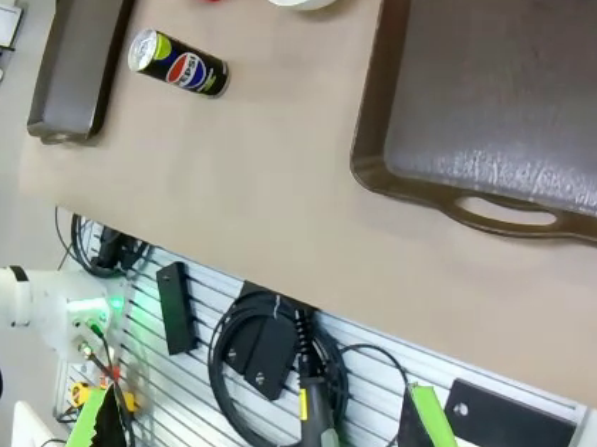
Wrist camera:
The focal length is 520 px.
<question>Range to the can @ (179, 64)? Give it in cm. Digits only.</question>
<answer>54.4</answer>
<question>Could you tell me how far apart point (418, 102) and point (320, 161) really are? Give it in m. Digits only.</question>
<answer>0.117</answer>
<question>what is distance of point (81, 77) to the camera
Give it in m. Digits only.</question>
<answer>0.823</answer>
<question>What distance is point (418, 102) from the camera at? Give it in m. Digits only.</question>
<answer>0.450</answer>
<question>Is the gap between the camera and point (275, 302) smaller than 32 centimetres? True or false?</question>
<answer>False.</answer>
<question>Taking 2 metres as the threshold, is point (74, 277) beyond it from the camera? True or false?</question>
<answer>False.</answer>
